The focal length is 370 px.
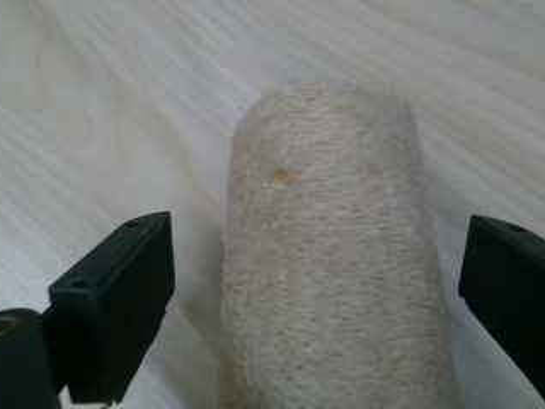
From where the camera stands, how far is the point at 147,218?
0.284ft

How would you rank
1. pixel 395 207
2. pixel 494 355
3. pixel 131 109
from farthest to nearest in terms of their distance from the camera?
pixel 131 109
pixel 494 355
pixel 395 207

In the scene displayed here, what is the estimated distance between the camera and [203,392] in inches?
3.99

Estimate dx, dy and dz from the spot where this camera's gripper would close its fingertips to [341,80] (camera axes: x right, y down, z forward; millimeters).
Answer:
(14, -53, 21)

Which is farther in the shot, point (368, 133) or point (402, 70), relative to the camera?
point (402, 70)

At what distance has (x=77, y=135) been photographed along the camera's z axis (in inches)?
4.94

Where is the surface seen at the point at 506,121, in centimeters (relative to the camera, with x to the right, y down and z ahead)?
(8.3, -2.9, 12.9)

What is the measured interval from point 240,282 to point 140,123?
0.079m

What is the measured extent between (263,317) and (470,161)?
0.315ft

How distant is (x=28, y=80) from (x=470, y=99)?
0.520 feet

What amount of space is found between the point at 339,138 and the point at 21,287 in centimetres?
10.2

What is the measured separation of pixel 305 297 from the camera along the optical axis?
0.064 metres

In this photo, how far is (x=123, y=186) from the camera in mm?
120

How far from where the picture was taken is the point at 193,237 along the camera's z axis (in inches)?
4.52

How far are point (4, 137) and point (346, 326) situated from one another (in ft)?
0.422

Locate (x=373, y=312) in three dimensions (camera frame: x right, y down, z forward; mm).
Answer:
(17, 18, 62)

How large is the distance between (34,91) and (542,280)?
0.158 metres

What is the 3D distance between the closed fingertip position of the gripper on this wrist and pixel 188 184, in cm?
4.2

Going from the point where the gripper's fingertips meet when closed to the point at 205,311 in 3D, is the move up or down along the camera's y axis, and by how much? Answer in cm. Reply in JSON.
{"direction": "down", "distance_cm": 2.3}

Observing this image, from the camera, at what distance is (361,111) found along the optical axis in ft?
0.245

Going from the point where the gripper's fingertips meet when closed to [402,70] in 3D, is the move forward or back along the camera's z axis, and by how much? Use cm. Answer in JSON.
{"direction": "forward", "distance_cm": 2.3}

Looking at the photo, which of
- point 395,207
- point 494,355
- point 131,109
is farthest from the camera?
point 131,109

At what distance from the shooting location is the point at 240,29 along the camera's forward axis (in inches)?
5.51

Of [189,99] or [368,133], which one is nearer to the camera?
[368,133]

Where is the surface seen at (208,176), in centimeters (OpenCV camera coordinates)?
(-2.1, -0.9, 12.1)

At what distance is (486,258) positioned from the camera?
83 mm

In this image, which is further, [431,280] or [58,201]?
[58,201]
